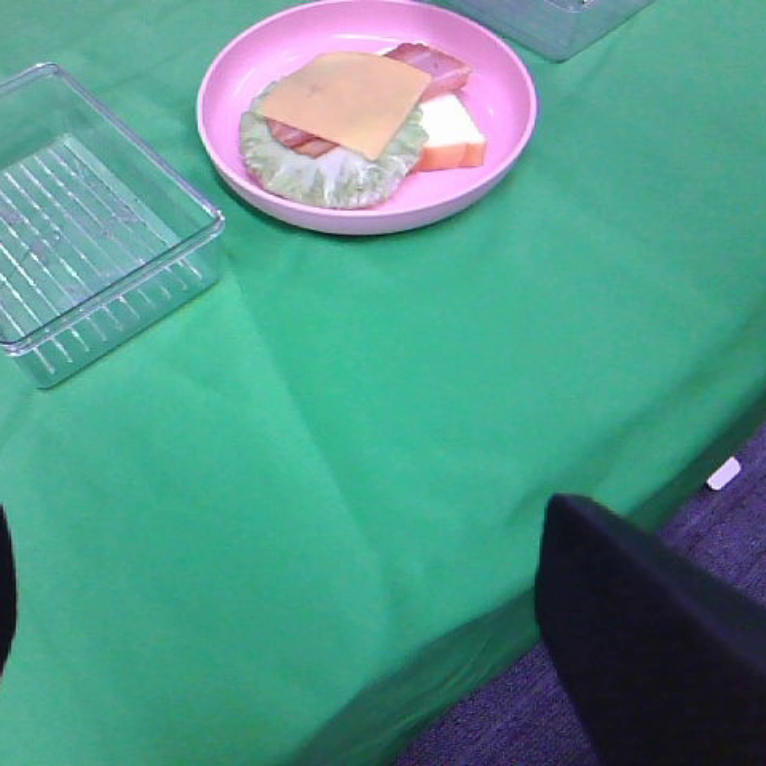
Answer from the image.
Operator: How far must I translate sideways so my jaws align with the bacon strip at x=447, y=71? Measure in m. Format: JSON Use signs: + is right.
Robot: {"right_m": 0.117}
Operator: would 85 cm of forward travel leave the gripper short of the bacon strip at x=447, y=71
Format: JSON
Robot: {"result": false}
